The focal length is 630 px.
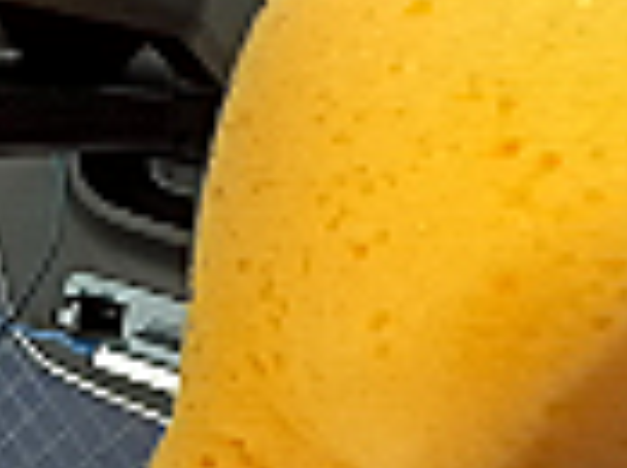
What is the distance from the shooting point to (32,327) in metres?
0.47

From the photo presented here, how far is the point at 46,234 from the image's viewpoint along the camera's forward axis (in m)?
0.47

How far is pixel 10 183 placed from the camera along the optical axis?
0.48 metres

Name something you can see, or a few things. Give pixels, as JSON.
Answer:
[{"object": "orange sponge", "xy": [529, 226]}]

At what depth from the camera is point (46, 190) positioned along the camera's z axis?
0.47m

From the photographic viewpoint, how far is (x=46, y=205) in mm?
469

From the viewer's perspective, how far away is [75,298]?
0.46 metres
